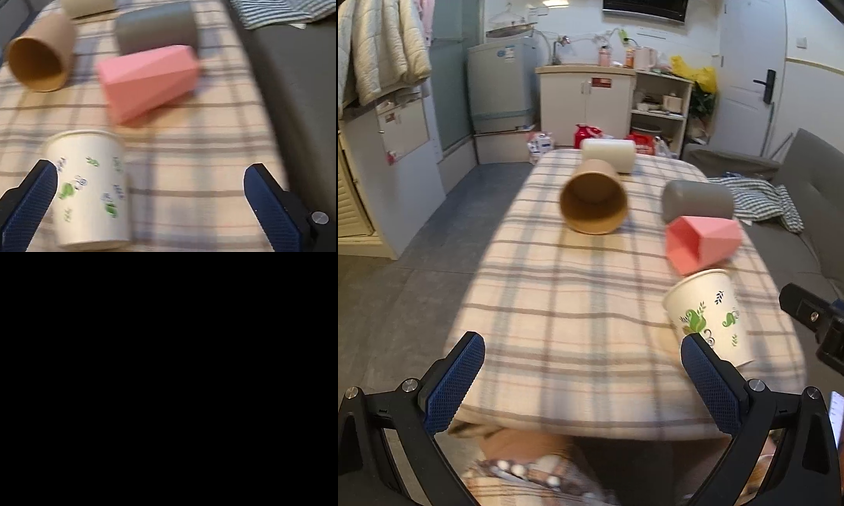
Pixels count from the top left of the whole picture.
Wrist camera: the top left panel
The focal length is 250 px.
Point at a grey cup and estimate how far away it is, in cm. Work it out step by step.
Location: (156, 27)
Edges: (114, 33), (198, 26)
Size in the image = √((198 − 114)² + (33 − 26)²) = 84 px
Actual size ≈ 9.9 cm
Distance = focal length × actual size / size in the image = 250 × 9.9 / 84 = 29.5 cm
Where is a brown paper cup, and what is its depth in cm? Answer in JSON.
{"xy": [42, 55], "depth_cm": 36.3}
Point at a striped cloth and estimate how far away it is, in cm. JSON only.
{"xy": [298, 1], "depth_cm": 71.5}
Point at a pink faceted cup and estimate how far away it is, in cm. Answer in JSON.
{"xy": [150, 82], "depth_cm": 23.7}
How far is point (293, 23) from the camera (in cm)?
69.3
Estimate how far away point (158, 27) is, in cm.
28.4
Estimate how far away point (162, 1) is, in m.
0.46
